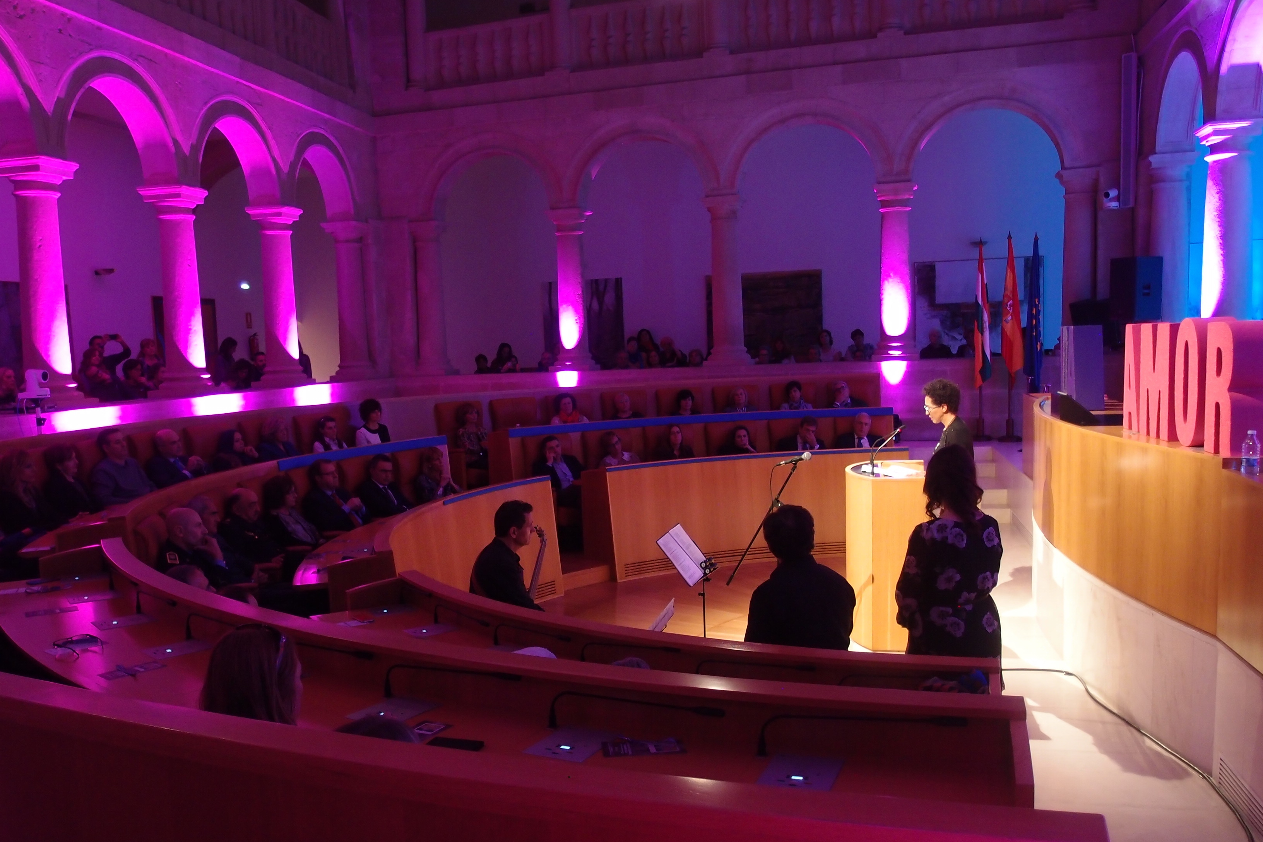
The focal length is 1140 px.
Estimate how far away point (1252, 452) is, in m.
4.018
